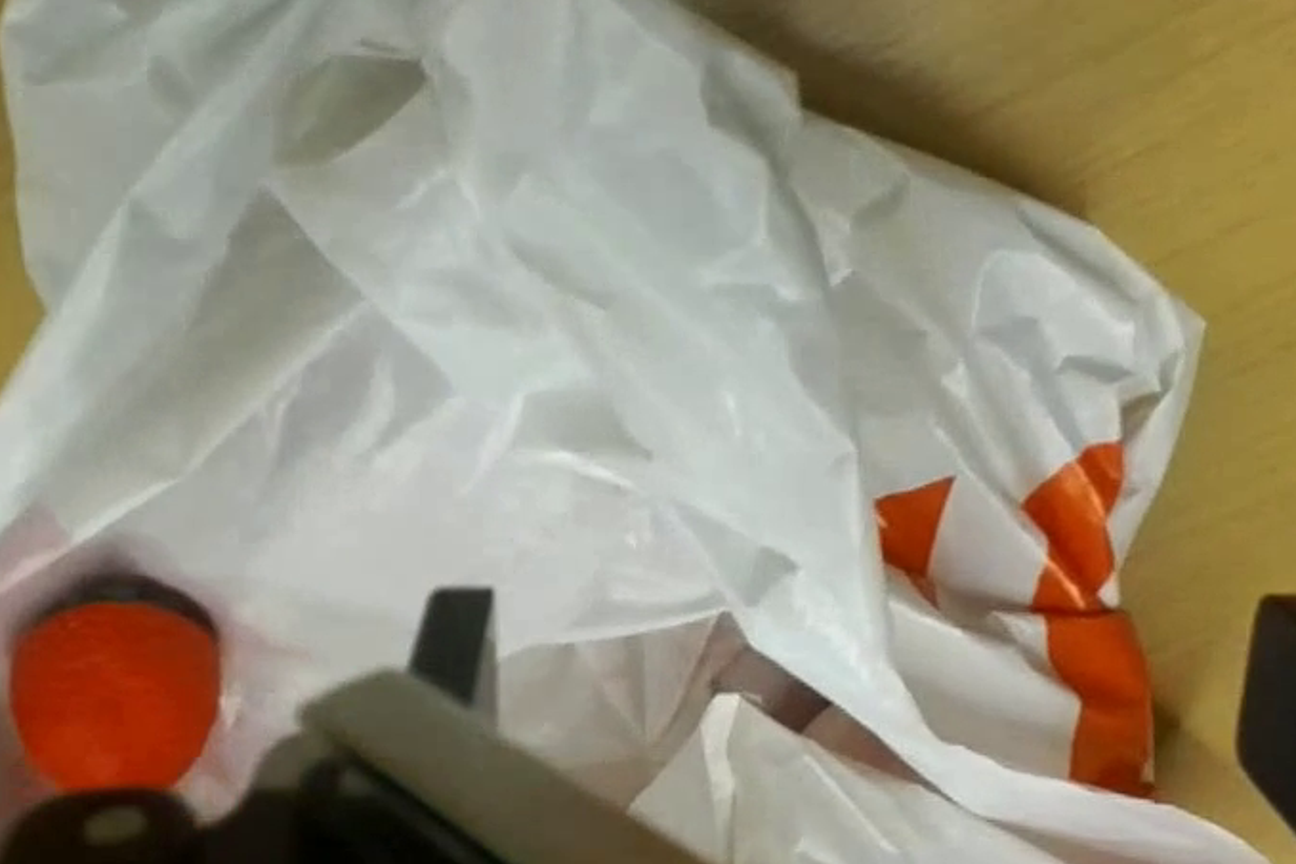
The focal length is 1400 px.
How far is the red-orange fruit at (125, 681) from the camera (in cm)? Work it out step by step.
Real span ≈ 4.4 cm
Edge pixels: (8, 681), (220, 681)
Span in pixels = 220 - 8 = 212 px
Depth = focal length * real span / span in pixels = 1400 * 4.4 / 212 = 29.1 cm
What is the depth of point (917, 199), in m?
0.248
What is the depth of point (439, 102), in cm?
21.8
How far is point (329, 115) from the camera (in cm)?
23.2
